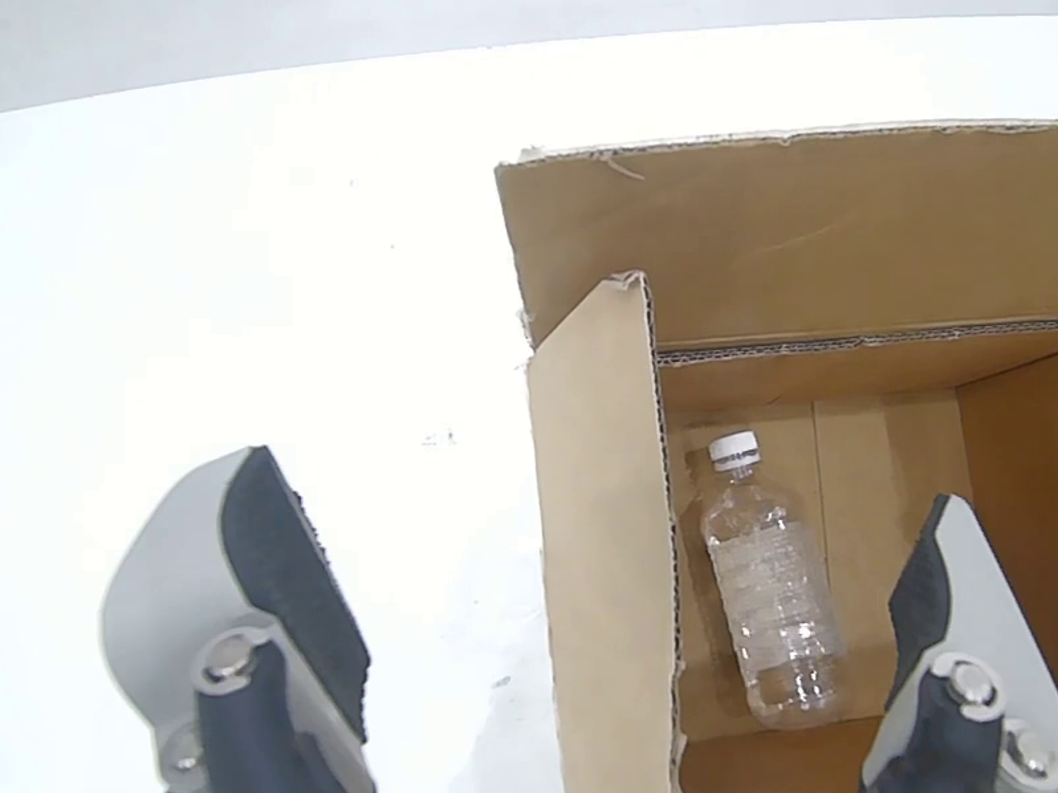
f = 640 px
What's the biggest dimension of the bottle at (768, 564)?
[a] 0.39 m
[b] 0.20 m
[b] 0.20 m
Do you know how wide the bottle at (768, 564) is?
[a] 0.07 m
[b] 0.13 m
[a] 0.07 m
